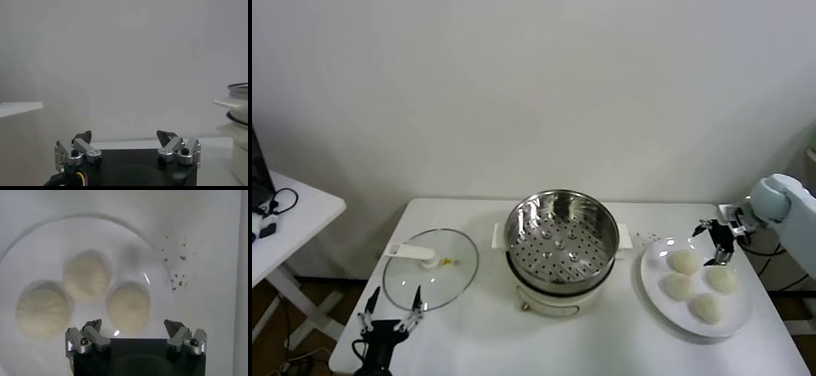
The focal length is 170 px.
Which is nearer to the camera, would you say: the spot at column 9, row 154 or the spot at column 190, row 51?

spot at column 190, row 51

Is the separation between the spot at column 95, row 48 and the camera under 70 inches?

yes

What's the camera depth reading for the spot at column 137, row 58, in inches? No need to be exact. Just the number.

27

Checking: how far is the spot at column 97, row 86 from the spot at column 190, row 51, in inches? No need to be exact. Just the number.

16

what depth is the spot at column 235, row 39 at
I need it in inches. No need to be exact. Just the number.

25

